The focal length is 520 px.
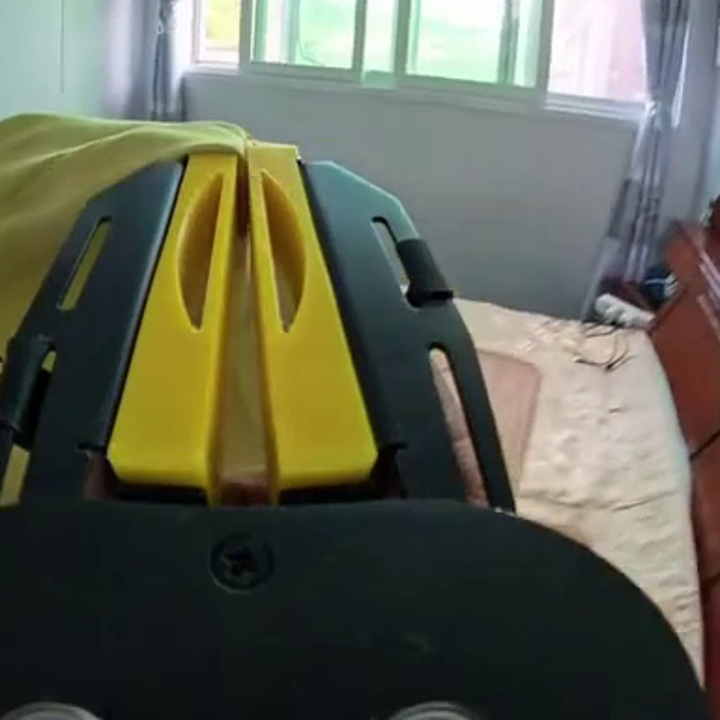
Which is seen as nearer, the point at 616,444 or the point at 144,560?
the point at 144,560

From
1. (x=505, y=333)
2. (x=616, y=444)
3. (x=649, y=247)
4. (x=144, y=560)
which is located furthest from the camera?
(x=649, y=247)

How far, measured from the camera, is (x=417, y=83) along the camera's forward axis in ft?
7.663

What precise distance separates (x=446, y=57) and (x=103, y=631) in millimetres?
2709

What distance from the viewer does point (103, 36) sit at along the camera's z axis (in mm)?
2321

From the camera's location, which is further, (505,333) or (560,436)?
(505,333)

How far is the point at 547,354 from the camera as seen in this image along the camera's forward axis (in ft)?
5.587

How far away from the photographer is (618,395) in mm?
1489

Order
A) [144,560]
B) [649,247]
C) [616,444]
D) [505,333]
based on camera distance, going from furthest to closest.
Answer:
[649,247]
[505,333]
[616,444]
[144,560]

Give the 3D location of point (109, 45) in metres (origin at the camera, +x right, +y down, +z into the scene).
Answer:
(-1.450, -1.771, 2.389)

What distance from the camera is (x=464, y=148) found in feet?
7.812

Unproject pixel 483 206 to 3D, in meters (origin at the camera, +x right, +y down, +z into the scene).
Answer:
(0.622, -0.712, 2.482)

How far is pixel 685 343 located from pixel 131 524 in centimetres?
169.3

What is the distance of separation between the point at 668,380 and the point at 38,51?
3.090 m

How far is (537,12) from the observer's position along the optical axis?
2.022 metres

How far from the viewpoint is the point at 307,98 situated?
2.522m

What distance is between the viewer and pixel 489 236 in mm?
2545

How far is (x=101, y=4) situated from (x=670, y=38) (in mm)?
2980

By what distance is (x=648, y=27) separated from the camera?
70.29 inches

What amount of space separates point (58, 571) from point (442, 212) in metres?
2.666

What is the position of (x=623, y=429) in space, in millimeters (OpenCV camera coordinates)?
(691, 219, 1353)

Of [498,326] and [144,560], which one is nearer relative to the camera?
[144,560]

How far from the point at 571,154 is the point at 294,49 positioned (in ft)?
5.263
